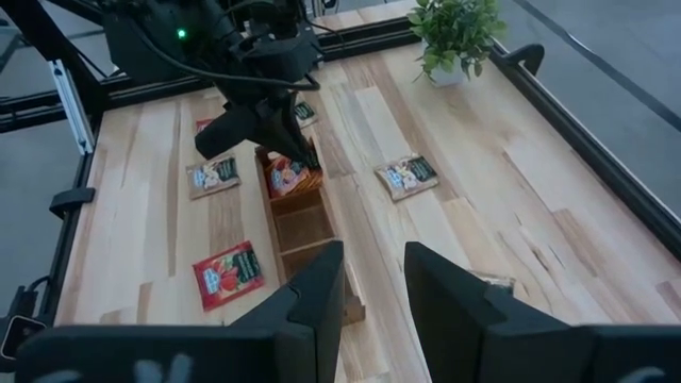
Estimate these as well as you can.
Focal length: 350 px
<question>Give the depth of pixel 610,172 relative to the camera. [mm] Answer in a sentence.</question>
<answer>The picture puts pixel 610,172 at a depth of 458 millimetres.</answer>
<question>Not the pixel distance, the real one: how far is pixel 501,209 from pixel 155,194? [mm] Answer in a sentence.</question>
<answer>The actual distance between pixel 501,209 and pixel 155,194 is close to 489 millimetres.</answer>
<question>is pixel 501,209 further away than 700 millimetres from cam
Write 1 for yes and 0 for no.</question>
<answer>0</answer>
<question>Need depth of pixel 638,35 from the camera. [mm] Answer in a sentence.</question>
<answer>The camera is separated from pixel 638,35 by 2147 millimetres.</answer>
